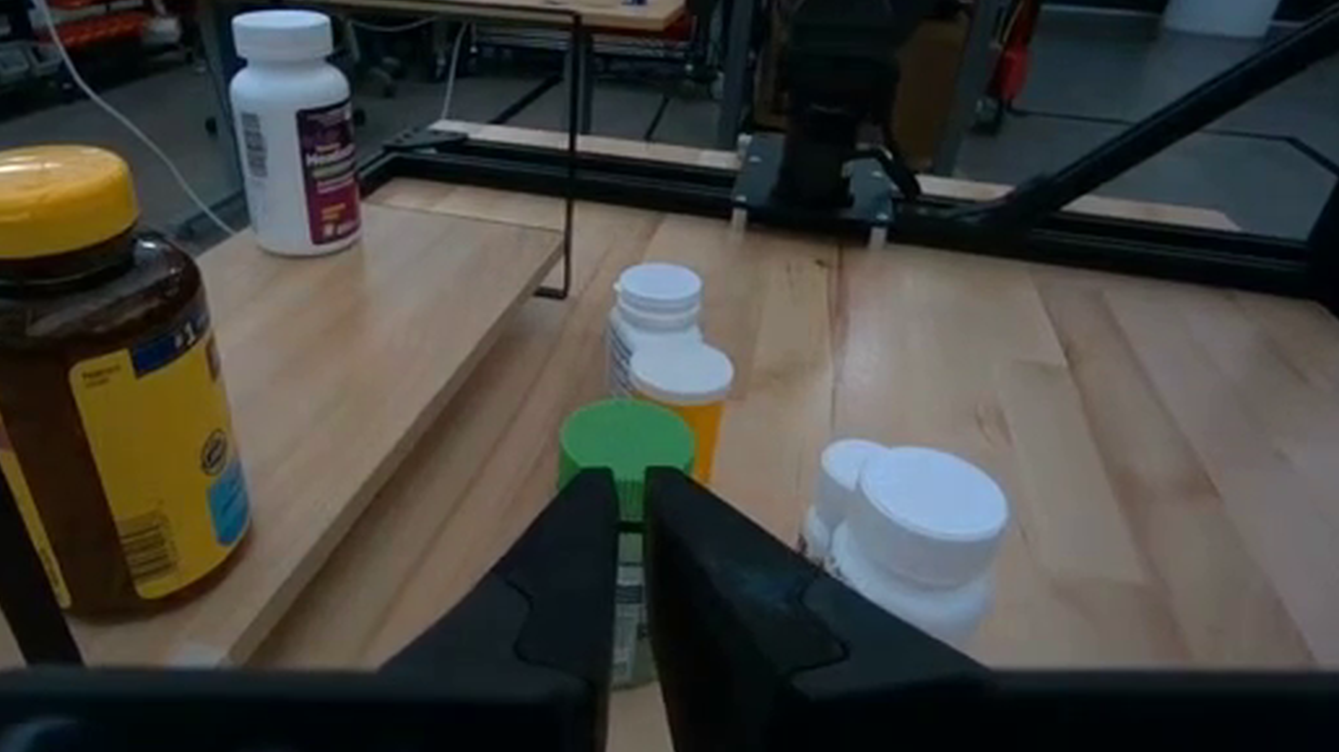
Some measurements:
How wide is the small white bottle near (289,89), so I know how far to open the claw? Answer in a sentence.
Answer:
I'd say 6.3 cm.
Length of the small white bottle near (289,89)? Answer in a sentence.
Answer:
I'd guess 13.2 cm.
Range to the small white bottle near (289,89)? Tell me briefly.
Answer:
Roughly 44.6 cm.
